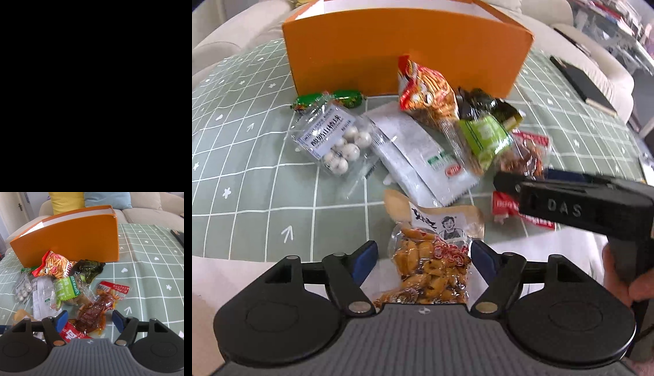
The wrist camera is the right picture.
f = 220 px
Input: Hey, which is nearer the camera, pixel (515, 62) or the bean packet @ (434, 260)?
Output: bean packet @ (434, 260)
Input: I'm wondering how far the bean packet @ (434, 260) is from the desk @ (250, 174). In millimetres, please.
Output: 204
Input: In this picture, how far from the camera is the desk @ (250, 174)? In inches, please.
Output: 6.7
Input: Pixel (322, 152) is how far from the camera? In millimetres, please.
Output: 176
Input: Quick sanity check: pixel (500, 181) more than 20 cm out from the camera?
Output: nope
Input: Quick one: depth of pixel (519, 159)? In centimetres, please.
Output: 19.7
